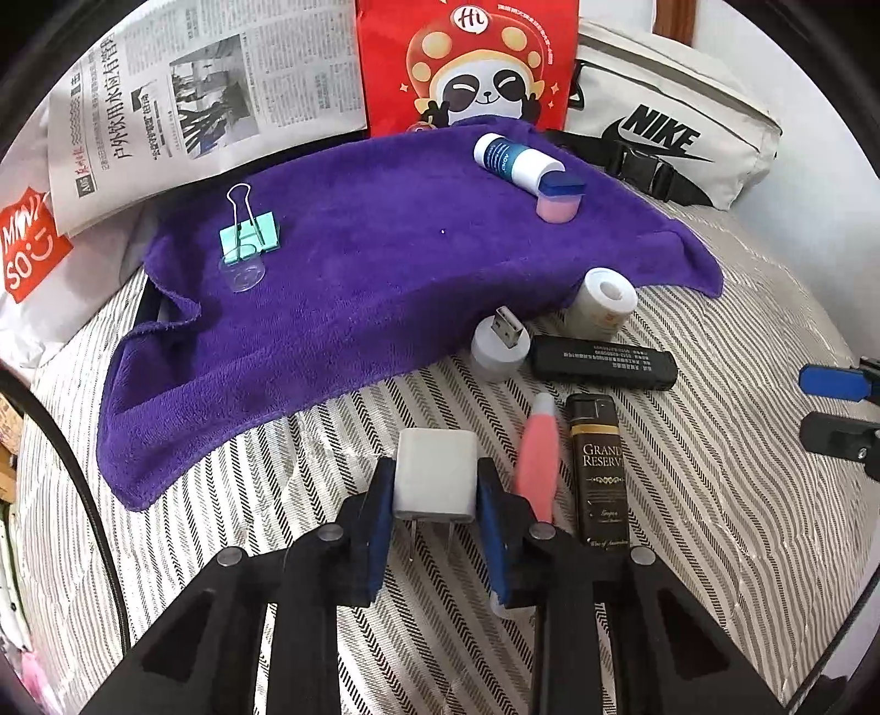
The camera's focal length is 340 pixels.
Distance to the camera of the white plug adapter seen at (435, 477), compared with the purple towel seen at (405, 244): closer.
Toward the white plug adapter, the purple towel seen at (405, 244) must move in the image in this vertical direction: down.
